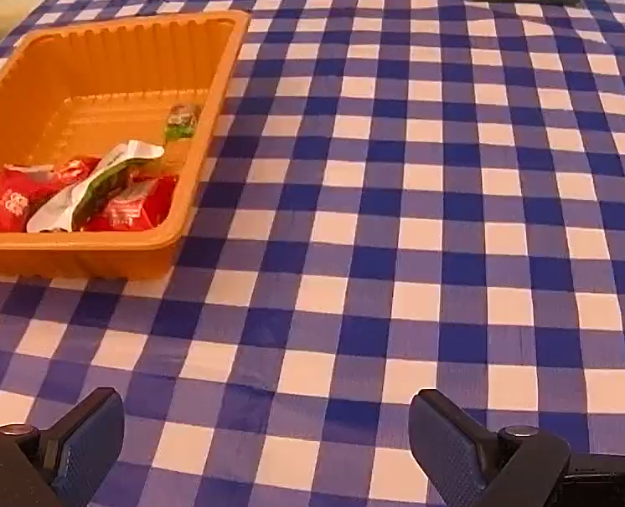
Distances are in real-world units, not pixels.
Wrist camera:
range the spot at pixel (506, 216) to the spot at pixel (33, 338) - 31.8 centimeters
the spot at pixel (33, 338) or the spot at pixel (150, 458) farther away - the spot at pixel (33, 338)
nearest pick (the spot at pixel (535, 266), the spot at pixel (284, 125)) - the spot at pixel (535, 266)
